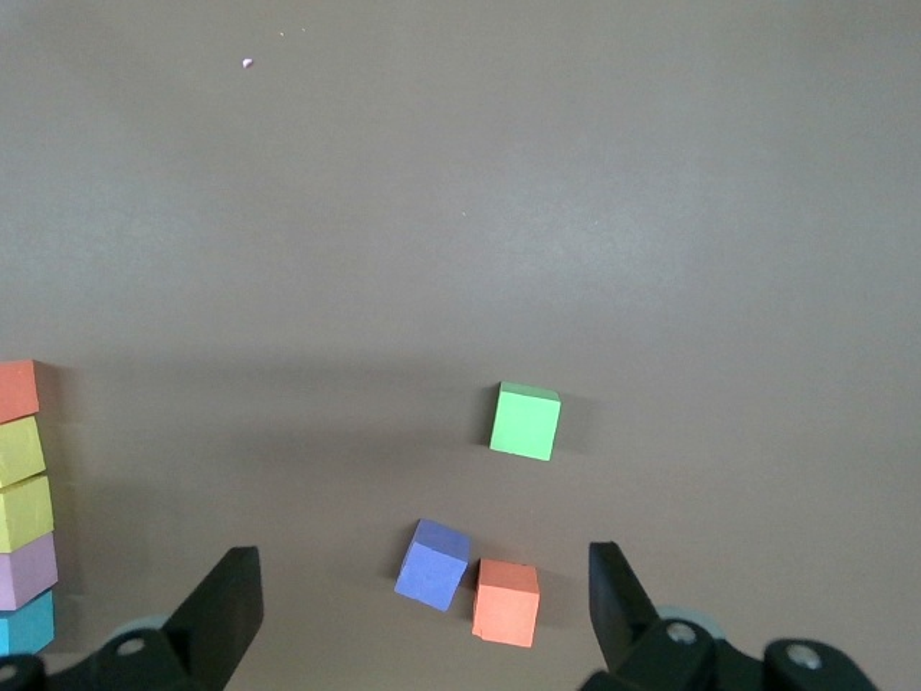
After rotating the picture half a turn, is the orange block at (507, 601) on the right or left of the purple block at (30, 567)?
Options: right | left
left
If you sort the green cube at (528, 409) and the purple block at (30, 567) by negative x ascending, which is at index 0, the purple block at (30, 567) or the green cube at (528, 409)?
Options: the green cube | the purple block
the green cube
